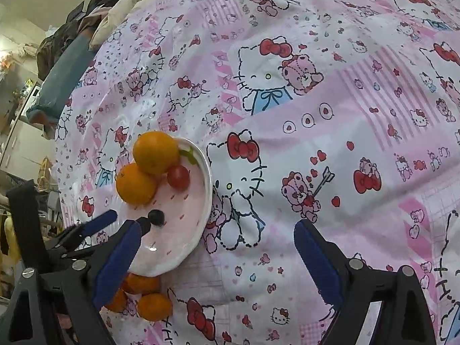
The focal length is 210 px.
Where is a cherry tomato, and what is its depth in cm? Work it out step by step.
Pixel: (178, 177)
Edge pixels: (178, 164), (178, 190)
Size in the image = 190 − 164 = 26 px
Real size ≈ 3.3 cm
Distance from the camera = focal length × real size / size in the image = 210 × 3.3 / 26 = 26.7 cm
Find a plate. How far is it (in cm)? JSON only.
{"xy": [167, 246], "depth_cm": 25.1}
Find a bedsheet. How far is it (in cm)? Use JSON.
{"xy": [329, 76], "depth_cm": 18.8}
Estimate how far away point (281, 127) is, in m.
0.215
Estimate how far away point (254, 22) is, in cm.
28.4
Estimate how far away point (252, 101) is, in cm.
25.0
